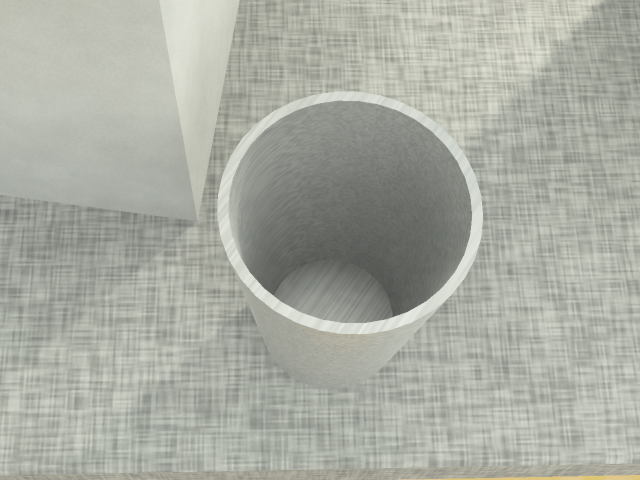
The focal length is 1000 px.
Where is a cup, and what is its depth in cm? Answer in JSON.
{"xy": [347, 230], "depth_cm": 34.7}
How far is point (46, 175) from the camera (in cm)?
35.4
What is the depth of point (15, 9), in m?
0.260
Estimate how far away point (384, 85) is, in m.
0.401
